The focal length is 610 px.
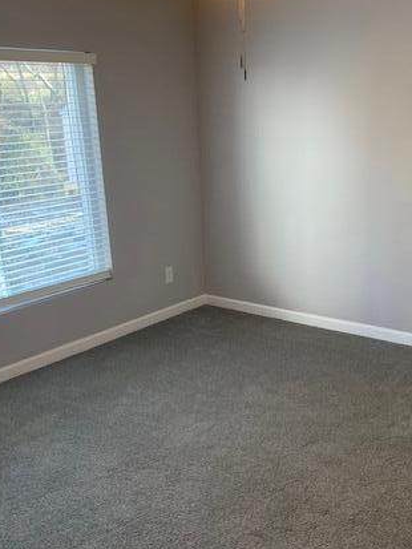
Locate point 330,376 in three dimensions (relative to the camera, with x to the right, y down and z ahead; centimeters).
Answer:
(73, 60, 355)

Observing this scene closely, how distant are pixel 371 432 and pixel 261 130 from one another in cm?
232

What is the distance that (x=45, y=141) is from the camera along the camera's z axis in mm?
3800

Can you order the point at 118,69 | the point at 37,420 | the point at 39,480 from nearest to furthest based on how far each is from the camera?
the point at 39,480 < the point at 37,420 < the point at 118,69

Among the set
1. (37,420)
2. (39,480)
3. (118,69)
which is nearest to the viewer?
(39,480)

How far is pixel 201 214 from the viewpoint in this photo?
16.0ft

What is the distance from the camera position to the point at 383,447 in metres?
2.77

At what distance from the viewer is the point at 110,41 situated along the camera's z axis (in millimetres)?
4026

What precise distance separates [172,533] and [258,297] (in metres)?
2.60

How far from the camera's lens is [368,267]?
4.04 metres

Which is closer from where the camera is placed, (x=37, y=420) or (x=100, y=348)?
(x=37, y=420)

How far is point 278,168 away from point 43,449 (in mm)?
2452

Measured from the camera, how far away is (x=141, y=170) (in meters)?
4.35

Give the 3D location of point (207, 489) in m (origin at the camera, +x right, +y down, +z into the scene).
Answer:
(0.01, 0.89, 2.54)

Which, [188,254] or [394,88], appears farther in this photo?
[188,254]

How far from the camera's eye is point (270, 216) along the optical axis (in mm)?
4457

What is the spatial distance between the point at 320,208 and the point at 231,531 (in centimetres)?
246

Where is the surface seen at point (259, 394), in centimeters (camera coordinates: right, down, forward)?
(30, 66, 337)

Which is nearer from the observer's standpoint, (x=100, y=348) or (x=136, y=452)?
(x=136, y=452)

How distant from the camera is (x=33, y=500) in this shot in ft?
8.39

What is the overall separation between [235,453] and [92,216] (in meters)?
2.01

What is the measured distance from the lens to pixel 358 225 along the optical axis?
13.2 feet

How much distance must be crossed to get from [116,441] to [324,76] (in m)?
2.59
